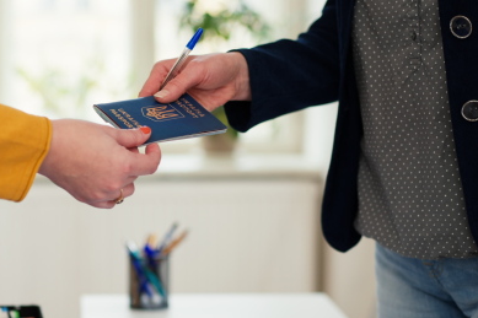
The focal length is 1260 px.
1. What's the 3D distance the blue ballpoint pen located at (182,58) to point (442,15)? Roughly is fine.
0.3 m
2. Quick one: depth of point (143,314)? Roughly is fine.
2.1 m
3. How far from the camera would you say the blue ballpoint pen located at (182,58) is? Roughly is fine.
1.5 m
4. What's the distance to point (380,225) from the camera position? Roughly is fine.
1.5 m
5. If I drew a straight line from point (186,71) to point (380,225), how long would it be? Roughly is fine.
0.3 m
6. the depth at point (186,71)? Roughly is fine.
1.6 m
